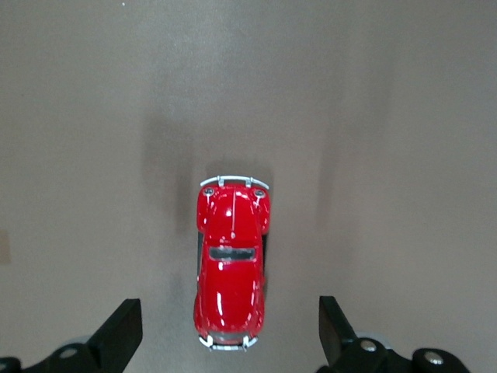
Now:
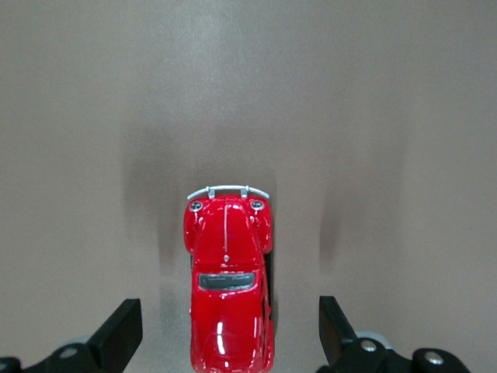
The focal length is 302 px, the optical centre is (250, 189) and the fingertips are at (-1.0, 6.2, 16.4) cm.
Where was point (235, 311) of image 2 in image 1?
[237, 278]
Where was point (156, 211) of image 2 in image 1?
[171, 195]
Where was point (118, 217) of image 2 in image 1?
[137, 200]
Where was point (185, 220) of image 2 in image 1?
[199, 203]
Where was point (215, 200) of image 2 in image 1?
[224, 188]
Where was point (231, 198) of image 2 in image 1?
[238, 187]
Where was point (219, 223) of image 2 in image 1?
[228, 206]
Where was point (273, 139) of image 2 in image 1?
[273, 136]
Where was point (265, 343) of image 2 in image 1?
[258, 308]
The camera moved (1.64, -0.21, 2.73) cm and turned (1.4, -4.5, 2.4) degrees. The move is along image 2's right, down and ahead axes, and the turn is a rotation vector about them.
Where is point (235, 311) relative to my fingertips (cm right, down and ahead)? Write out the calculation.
Same point in image 1: (237, 278)
Lens distortion: small
With the camera's turn undone = (237, 278) rotated by (-1.4, 4.5, -2.4) degrees = (265, 286)
Parallax in x = 265 - 235 = 30 px
Pixels from centre = 265 - 250 = 15 px
Depth = (focal length * move right - pixels from centre * move ahead) / parallax = (302 * 1.64 - 15 * 2.73) / 30 = (495.28 - 40.95) / 30 = 454.33 / 30 = 15.1 cm
Right of the camera = (x - centre x) * depth / focal length = (235 - 250) * 15.1 / 302 = -0.8 cm
Down from the camera = (y - centre y) * depth / focal length = (311 - 189) * 15.1 / 302 = 6.1 cm
From the fingertips = (right, down, depth) - fingertips = (-0.8, 6.1, 15.1) - (-1.0, 6.2, 16.4) = (0.2, -0.1, -1.3) cm
Between the fingers? yes
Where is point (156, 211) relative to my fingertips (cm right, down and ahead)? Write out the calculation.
Same point in image 1: (171, 195)
Lens distortion: small
With the camera's turn undone = (171, 195) rotated by (-1.4, 4.5, -2.4) degrees = (196, 205)
Parallax in x = 196 - 156 = 40 px
Pixels from centre = 196 - 250 = -54 px
Depth = (focal length * move right - pixels from centre * move ahead) / parallax = (302 * 1.64 - (-54) * 2.73) / 40 = (495.28 - (-147.42)) / 40 = 642.7 / 40 = 16.1 cm
Right of the camera = (x - centre x) * depth / focal length = (156 - 250) * 16.1 / 302 = -5.0 cm
Down from the camera = (y - centre y) * depth / focal length = (211 - 189) * 16.1 / 302 = 1.2 cm
From the fingertips = (right, down, depth) - fingertips = (-5.0, 1.2, 16.1) - (-1.0, 6.2, 16.4) = (-4.0, -5.0, -0.3) cm
Between the fingers? no
